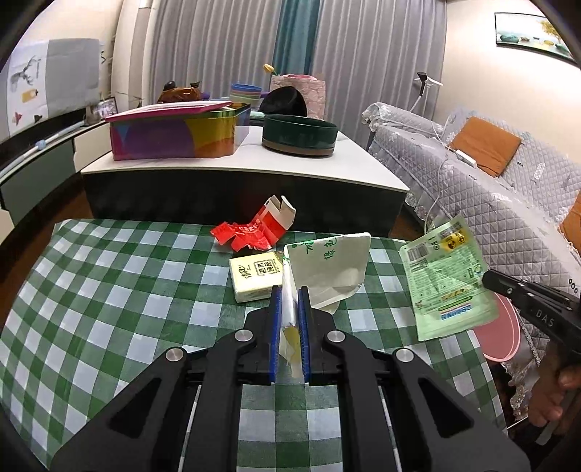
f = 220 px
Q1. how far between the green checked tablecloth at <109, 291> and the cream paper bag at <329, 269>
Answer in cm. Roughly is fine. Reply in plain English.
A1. The green checked tablecloth at <109, 291> and the cream paper bag at <329, 269> are 27 cm apart.

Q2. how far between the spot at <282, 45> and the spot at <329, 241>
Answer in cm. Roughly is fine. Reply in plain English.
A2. The spot at <282, 45> and the spot at <329, 241> are 209 cm apart.

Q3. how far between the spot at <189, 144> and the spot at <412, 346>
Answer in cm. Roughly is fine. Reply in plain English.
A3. The spot at <189, 144> and the spot at <412, 346> are 41 cm apart.

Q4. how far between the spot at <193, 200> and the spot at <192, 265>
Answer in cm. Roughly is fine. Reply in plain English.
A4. The spot at <193, 200> and the spot at <192, 265> are 11 cm apart.

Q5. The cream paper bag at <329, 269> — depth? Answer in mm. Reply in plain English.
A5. Looking through the camera, the cream paper bag at <329, 269> is about 192 mm away.

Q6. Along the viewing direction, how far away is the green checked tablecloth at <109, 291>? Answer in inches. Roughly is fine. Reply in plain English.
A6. The distance from the camera to the green checked tablecloth at <109, 291> is 8 in.

